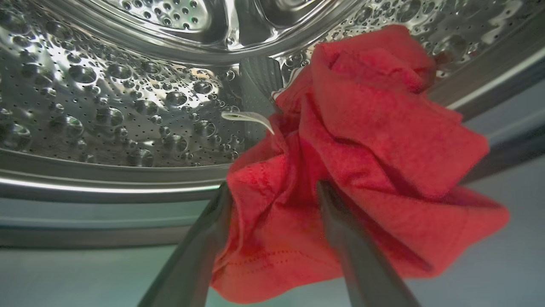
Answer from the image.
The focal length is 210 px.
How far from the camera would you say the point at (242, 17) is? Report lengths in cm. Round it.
27 centimetres.
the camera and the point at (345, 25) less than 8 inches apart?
No.
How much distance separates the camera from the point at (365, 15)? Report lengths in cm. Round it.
27 centimetres.
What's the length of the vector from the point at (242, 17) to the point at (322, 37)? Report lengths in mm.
114 millimetres.
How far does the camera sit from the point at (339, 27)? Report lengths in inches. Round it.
11 inches.
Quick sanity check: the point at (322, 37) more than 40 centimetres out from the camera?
No.
